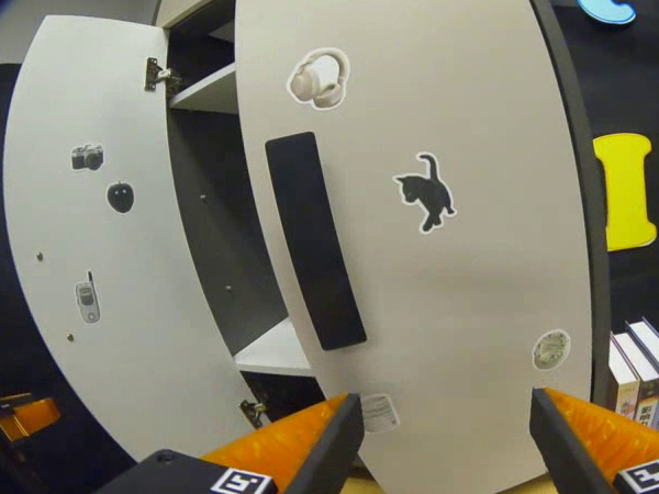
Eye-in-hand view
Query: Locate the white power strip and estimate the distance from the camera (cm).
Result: I don't see the white power strip anywhere in the frame.
Query: Which one is more in the foreground, the point at 617,224 or the dark handle? Answer in a sentence.
Result: Of the point at 617,224 and the dark handle, the shallower in depth is the dark handle.
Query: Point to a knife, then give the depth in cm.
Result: This image doesn't seem to have a knife in it.
Query: What is the depth value of the point at 579,69? Use cm. Round it. Answer in a sentence.
Result: The estimated depth of the point at 579,69 from the camera is 52 centimeters.
